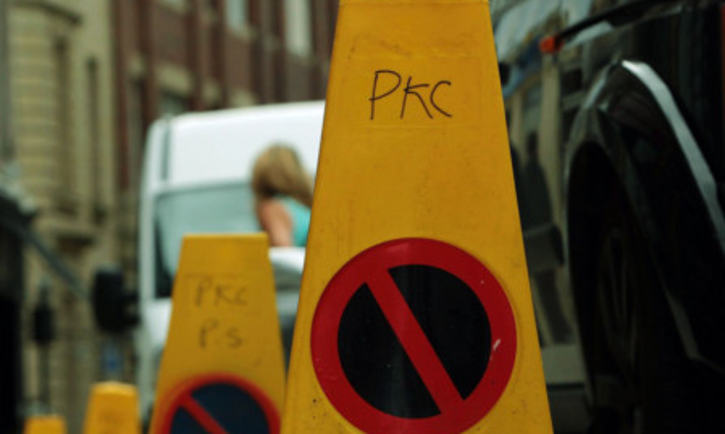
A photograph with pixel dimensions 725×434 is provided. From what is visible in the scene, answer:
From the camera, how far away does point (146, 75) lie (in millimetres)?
38837

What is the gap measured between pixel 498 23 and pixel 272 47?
130ft

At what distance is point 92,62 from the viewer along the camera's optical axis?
36.4m

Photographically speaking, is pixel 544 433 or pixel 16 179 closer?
pixel 544 433

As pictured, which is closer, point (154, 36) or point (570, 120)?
point (570, 120)

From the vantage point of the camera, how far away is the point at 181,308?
697cm

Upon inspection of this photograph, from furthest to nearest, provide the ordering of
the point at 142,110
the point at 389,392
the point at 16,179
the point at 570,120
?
the point at 142,110, the point at 16,179, the point at 570,120, the point at 389,392

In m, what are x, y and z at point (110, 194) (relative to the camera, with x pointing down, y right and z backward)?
(-0.35, -3.93, -36.77)

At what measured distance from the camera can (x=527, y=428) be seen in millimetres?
4542

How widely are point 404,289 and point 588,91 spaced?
97cm

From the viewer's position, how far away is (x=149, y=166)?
15.2 metres

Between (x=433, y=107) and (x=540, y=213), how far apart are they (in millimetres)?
1346

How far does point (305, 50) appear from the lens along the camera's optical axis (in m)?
48.9

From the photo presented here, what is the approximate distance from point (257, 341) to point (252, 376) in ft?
0.35

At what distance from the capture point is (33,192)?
33733mm

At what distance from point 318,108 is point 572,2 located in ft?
29.6

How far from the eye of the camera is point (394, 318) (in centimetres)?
456

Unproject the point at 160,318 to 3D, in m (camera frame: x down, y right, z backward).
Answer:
(0.60, -1.19, -13.95)

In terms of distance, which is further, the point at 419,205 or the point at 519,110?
the point at 519,110

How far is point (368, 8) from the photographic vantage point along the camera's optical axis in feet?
15.3

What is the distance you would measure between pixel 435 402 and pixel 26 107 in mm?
29697

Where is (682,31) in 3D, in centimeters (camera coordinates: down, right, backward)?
(-39, 67, -493)

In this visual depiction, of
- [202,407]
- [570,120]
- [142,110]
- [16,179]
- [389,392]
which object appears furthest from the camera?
[142,110]
